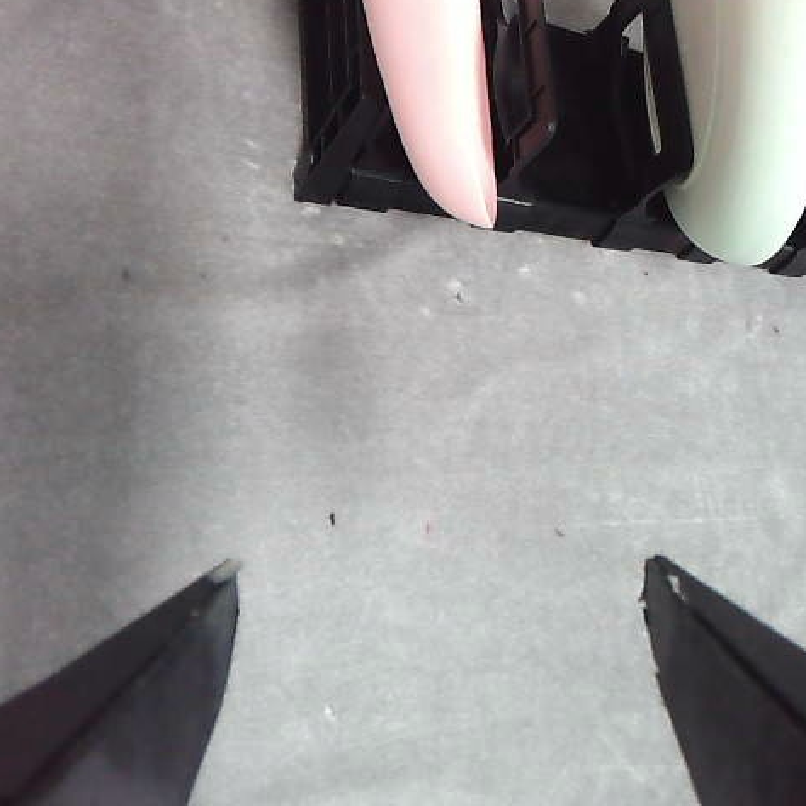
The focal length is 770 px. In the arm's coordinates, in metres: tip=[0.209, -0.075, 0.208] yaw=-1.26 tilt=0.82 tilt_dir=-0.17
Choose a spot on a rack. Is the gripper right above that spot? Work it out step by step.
Rack: at (567, 143)
Spot straight below the gripper: (221, 640)
Offset right in the image ≈ 0.145 m
Offset up in the image ≈ 0.243 m
Image right, in the arm's axes = (cos(yaw), sin(yaw)) = (cos(-1.26), sin(-1.26)) = (0.306, -0.952)
Image up, in the arm's axes = (-sin(yaw), cos(yaw)) = (0.952, 0.306)
Move = offset right × image right + offset up × image up = 0.145 × (0.306, -0.952) + 0.243 × (0.952, 0.306) = (0.276, -0.064) m
New position = tip + move = (0.209, -0.075) + (0.276, -0.064) = (0.485, -0.139) m
Length of the move = √(0.276² + (-0.064)²) = 0.283 m
Lined up (within 0.02 m)? 0.283 ≥ 0.02, so no
